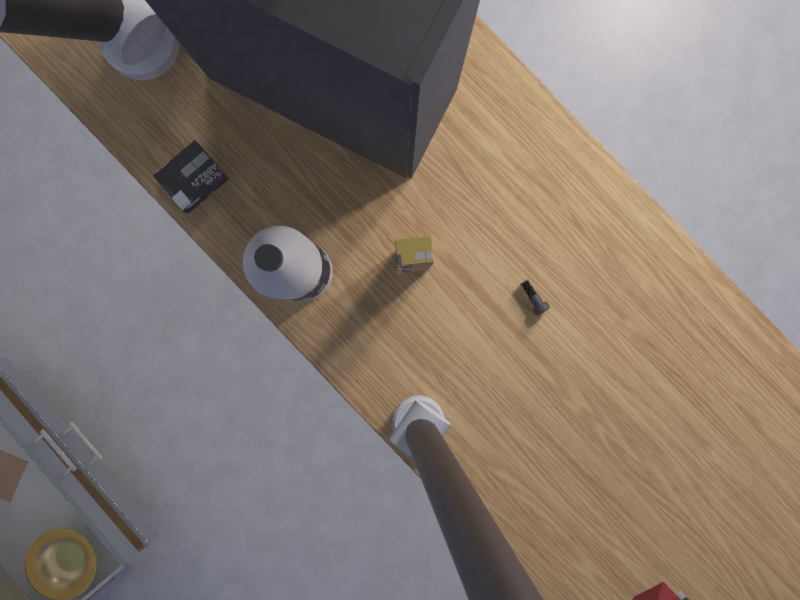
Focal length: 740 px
Of the box seen at (414, 254) and the bolt seen at (534, 298), the one sitting further away is the bolt.
Looking at the point at (170, 161) and the point at (759, 80), the camera sits closer to the point at (170, 161).
When the bottle seen at (286, 265) and the point at (146, 200) are compared by camera distance, the farther is the point at (146, 200).
The camera is separated from the point at (460, 329) by 113 cm.
The distance from the bolt seen at (534, 298) to the bottle seen at (286, 265) is 42 cm.
Straight-line distance, the point at (400, 71) to the box seen at (414, 254): 32 cm.
